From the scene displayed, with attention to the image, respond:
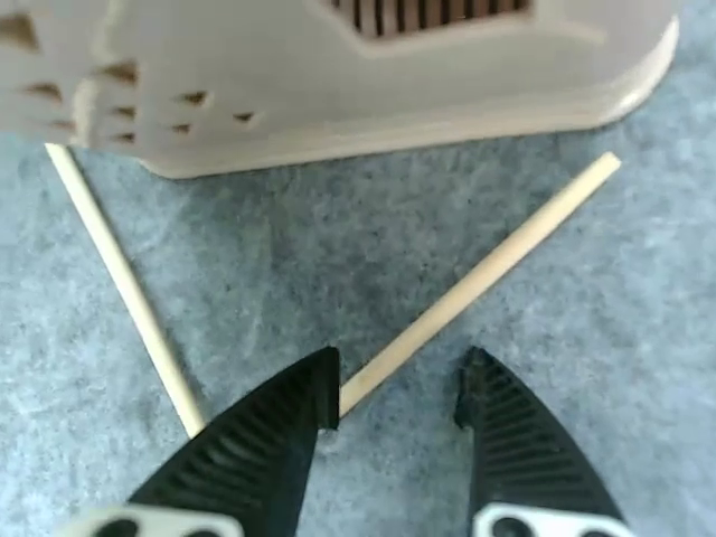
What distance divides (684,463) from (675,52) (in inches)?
3.50

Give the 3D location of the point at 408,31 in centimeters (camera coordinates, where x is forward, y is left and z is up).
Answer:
(7.1, -0.5, 3.3)

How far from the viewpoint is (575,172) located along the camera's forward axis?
115 mm

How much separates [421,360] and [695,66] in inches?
3.52

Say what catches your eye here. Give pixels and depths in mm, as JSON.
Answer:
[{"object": "loose chopstick", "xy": [491, 262], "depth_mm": 118}, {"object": "basket", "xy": [449, 77], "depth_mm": 87}, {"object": "carpet", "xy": [625, 337], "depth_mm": 113}]

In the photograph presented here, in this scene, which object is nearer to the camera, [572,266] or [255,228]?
[572,266]

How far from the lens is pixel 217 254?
147 mm

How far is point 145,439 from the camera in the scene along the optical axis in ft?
0.52

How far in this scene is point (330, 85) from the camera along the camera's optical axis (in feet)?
0.29

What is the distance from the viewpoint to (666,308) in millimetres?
110

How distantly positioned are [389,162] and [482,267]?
0.118 ft

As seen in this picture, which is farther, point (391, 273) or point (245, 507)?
point (391, 273)

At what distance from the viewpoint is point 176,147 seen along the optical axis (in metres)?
0.12

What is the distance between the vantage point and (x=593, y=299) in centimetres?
11.5

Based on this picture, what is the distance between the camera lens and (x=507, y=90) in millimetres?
96

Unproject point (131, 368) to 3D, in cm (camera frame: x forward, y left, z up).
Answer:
(16.0, 7.5, -3.1)

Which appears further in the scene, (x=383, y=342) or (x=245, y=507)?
(x=383, y=342)

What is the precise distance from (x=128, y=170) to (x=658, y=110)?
146mm
